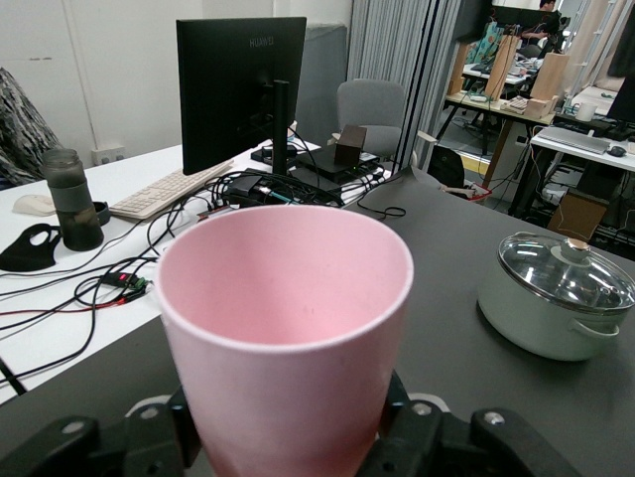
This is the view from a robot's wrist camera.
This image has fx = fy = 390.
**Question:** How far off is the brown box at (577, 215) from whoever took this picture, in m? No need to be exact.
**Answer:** Around 2.60 meters.

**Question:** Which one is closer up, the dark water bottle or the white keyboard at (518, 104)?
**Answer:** The dark water bottle, by the look of it.

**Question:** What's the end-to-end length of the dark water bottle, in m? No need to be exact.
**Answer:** That's around 0.22 meters.

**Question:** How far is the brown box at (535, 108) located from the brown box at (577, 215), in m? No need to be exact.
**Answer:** I get 0.83 meters.

